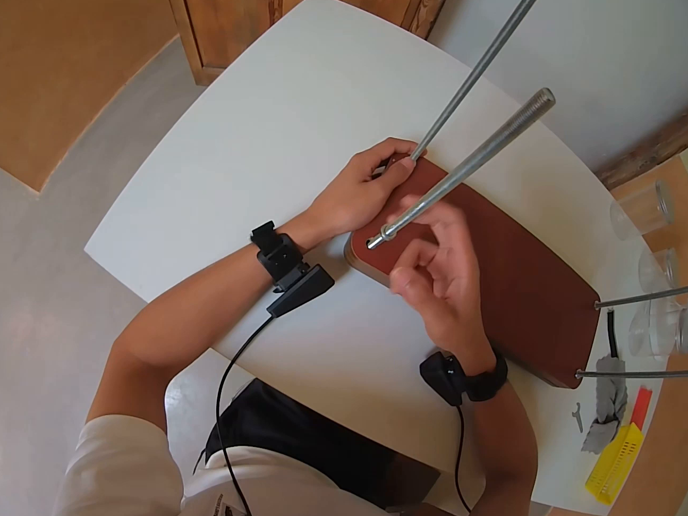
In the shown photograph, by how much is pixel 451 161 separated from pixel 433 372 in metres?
0.273

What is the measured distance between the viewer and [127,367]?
0.758ft

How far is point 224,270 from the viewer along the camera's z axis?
0.954 feet

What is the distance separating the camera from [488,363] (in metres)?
0.286

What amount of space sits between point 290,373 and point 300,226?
0.159 meters

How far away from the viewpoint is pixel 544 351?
35.3cm

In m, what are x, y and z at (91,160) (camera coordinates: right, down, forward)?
(-1.067, -0.429, 1.053)

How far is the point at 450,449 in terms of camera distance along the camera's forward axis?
0.379 meters

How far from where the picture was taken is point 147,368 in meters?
0.247

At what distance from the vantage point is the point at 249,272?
30.2cm

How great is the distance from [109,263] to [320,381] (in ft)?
0.939

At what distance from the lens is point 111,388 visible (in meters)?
0.213

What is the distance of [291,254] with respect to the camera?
0.980ft

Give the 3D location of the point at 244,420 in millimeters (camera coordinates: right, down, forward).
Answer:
(-157, 276, 483)

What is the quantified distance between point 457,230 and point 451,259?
0.026 metres

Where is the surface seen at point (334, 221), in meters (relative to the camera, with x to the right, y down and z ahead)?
(-0.008, -0.034, 0.306)

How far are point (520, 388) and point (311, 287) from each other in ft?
1.122
